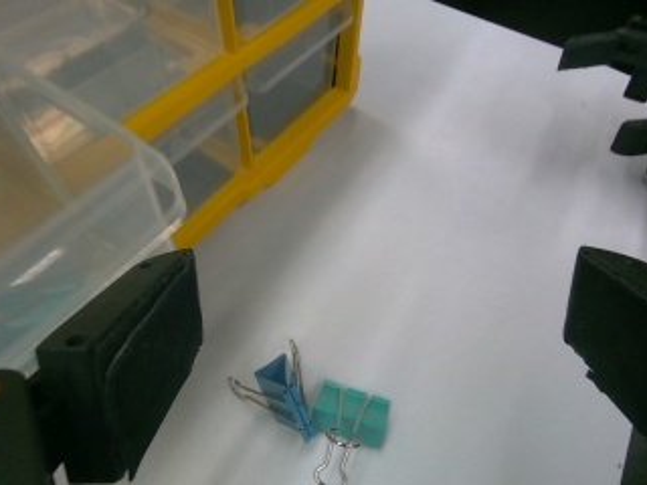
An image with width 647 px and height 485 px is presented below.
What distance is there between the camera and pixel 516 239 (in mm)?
337

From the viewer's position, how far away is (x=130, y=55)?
197mm

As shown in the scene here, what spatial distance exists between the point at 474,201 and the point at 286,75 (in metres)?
0.18

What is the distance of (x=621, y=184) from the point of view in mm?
374

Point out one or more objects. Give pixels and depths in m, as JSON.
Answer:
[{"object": "binder clips", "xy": [320, 405], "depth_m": 0.245}]

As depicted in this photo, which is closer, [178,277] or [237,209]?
[178,277]

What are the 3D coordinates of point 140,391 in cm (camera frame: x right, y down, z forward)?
(-2.9, 2.4, 7.1)

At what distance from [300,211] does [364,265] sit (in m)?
0.07

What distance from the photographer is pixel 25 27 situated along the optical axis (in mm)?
153

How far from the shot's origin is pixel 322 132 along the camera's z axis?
0.39 metres

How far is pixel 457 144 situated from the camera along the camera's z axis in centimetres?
39.2

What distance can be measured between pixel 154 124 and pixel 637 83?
0.35 meters

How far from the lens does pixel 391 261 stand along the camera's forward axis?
0.32 metres

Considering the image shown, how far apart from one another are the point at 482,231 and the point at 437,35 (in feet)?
0.87

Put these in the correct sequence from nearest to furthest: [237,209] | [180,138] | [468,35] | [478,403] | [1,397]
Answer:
[1,397] < [180,138] < [478,403] < [237,209] < [468,35]

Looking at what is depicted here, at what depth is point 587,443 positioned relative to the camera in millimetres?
257

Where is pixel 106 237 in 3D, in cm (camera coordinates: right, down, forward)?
(-4.7, -0.1, 9.7)

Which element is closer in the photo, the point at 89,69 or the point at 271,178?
the point at 89,69
